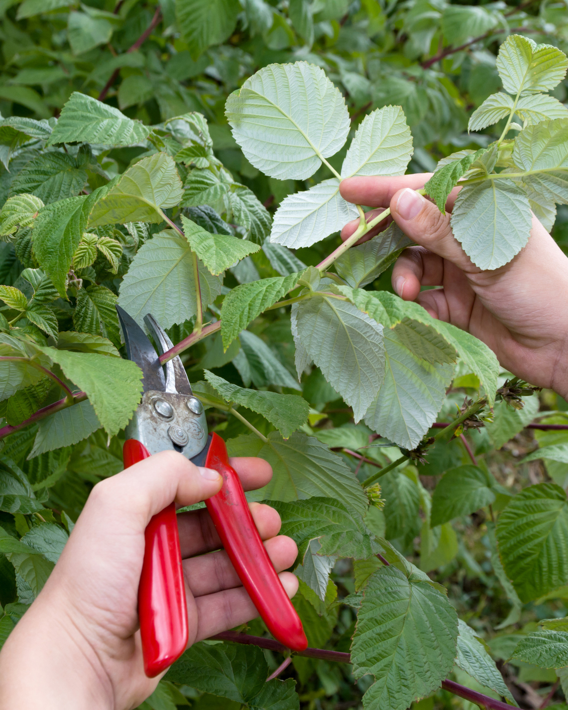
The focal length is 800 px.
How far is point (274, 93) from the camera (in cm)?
49.2
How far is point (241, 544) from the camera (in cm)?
45.0
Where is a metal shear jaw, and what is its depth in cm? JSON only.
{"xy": [162, 394], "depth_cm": 46.8}
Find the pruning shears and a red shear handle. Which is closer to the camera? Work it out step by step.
Pruning shears: at (224, 507), depth: about 46.0 cm
Red shear handle: at (160, 584), depth: about 41.0 cm
Compare the depths: 41.0 < 46.0
Closer: red shear handle
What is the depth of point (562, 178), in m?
0.48
